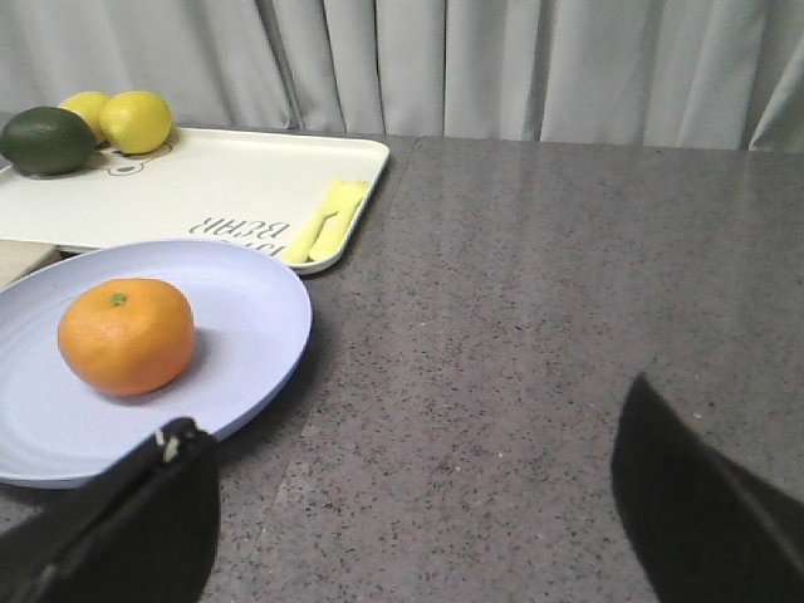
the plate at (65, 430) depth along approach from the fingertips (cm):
20.7
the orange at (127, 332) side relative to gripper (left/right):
left
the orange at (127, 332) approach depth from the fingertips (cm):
21.8
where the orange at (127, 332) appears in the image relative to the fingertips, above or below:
above
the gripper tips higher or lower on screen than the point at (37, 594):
higher
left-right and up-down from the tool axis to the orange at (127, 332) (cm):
left by 15.6 / down by 7.5
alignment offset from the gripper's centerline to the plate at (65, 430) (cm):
left by 19.5 / down by 13.2
